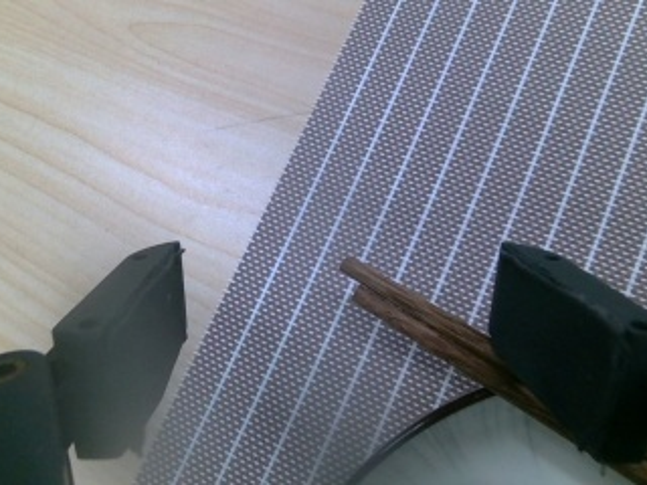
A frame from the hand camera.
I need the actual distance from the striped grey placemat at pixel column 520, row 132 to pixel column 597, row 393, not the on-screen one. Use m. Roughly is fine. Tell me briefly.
0.10 m or so.
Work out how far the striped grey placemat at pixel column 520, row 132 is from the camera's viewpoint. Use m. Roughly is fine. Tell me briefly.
Depth: 0.15 m.
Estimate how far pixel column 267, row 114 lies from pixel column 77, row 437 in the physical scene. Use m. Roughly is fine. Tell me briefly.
About 0.12 m.
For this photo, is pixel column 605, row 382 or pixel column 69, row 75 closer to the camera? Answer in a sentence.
That's pixel column 605, row 382.
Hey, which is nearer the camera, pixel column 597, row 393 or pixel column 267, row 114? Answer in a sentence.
The closer one is pixel column 597, row 393.
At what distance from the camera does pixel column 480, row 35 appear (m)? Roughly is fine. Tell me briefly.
About 0.16 m.
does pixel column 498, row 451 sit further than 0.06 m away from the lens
Yep.
